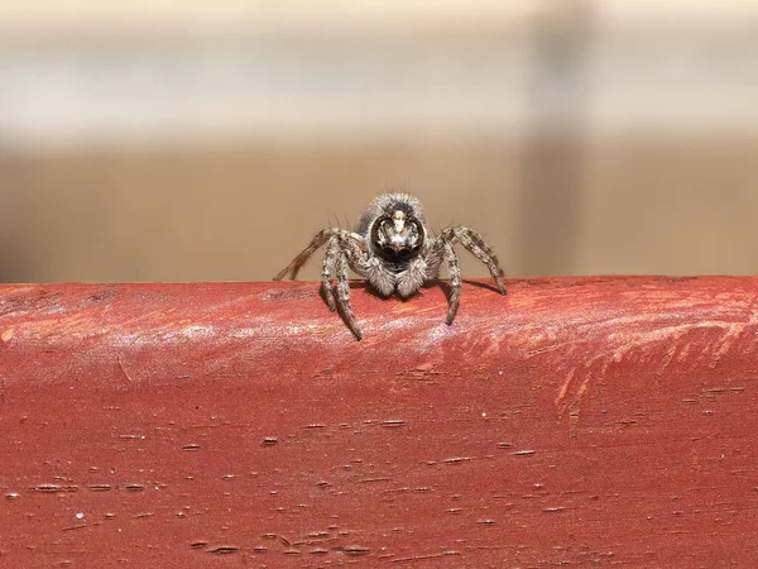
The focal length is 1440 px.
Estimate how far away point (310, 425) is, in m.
0.07
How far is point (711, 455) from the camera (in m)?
0.07
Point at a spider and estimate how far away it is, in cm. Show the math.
Location: (391, 254)
Opposite edges: (274, 277), (492, 249)
Size in pixels = √((492 − 274)² + (277 − 249)²) = 220 px
Physical size ≈ 1.3 cm
Depth = focal length × physical size / size in pixels = 1440 × 1.3 / 220 = 8.5 cm
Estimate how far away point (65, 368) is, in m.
0.07
